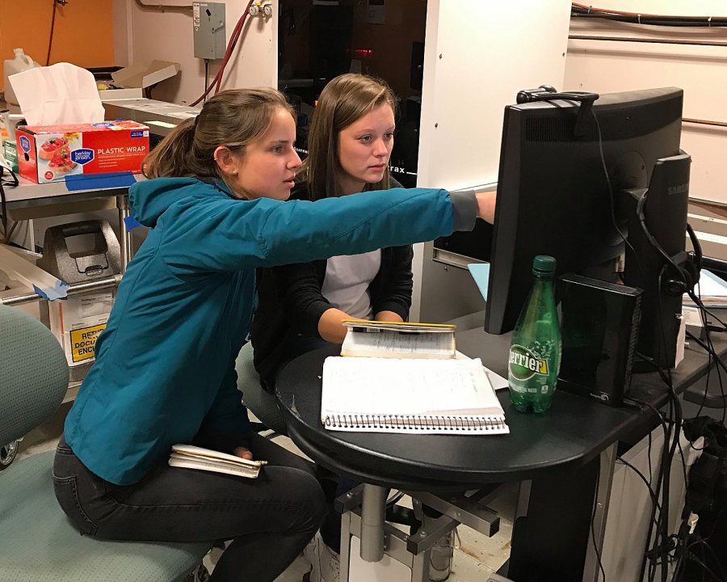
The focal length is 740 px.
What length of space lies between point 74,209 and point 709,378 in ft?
6.26

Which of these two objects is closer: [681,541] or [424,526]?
[424,526]

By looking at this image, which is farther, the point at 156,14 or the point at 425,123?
the point at 156,14

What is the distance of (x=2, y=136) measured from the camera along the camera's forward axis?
240 cm

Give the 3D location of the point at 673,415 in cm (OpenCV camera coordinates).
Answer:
(49, 20, 118)

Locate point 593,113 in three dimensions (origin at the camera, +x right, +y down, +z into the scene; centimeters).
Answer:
(32, -25, 104)

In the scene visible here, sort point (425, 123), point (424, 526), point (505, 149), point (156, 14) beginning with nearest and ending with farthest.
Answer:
1. point (505, 149)
2. point (424, 526)
3. point (425, 123)
4. point (156, 14)

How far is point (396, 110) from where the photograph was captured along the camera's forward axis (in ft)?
6.69

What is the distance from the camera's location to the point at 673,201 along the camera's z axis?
3.62ft

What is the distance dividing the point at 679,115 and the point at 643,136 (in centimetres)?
16

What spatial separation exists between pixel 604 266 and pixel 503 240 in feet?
0.84

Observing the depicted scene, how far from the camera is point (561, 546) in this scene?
137cm

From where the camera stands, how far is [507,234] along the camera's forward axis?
1.02m

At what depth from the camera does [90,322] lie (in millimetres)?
2371

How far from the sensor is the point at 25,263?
2365 millimetres

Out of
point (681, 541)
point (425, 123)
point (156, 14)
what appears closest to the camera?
point (681, 541)

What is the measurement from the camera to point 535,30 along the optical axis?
2.30 m

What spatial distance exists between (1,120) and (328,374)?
1.88m

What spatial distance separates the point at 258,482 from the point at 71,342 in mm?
1322

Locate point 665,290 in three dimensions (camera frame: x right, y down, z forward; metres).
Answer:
(0.46, 0.00, 1.12)

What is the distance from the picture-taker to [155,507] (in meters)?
1.20

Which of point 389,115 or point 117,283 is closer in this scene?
point 389,115

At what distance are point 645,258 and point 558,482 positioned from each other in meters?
0.46
